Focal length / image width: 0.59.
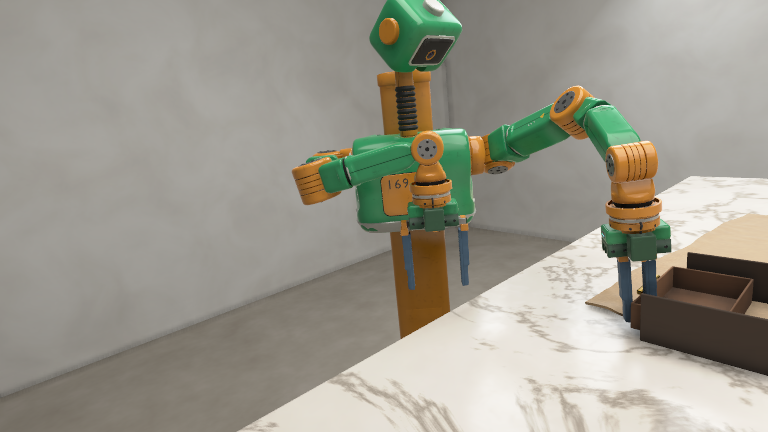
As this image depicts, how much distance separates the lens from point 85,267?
7.420ft

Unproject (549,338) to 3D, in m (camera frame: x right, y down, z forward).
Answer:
(0.245, 0.182, 0.686)

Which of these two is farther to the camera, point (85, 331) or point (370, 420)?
point (85, 331)

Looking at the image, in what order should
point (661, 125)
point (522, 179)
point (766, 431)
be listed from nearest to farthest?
point (766, 431)
point (661, 125)
point (522, 179)

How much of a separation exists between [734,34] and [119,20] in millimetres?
3149

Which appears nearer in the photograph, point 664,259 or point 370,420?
point 370,420

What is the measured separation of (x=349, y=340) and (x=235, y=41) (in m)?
1.79

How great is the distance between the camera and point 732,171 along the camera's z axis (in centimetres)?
259.1

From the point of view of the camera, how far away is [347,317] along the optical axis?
2538 millimetres

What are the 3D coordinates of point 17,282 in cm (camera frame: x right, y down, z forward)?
(-165.4, 30.0, 208.8)

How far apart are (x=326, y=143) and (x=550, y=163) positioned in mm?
1628

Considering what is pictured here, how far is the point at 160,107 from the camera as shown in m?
2.42

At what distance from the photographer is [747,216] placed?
114.2 centimetres

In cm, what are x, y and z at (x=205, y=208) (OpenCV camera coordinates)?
(-101.5, -4.3, 263.0)

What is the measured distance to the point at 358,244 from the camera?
3427mm

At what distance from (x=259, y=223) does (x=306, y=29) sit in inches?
49.97

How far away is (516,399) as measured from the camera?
55.7cm

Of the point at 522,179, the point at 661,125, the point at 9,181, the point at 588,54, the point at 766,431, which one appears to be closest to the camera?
the point at 766,431

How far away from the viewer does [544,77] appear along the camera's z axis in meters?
3.27

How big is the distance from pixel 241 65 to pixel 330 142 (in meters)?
0.76

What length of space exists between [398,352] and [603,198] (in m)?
2.89

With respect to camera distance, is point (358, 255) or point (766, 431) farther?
point (358, 255)

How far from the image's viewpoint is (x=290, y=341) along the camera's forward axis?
2333 mm
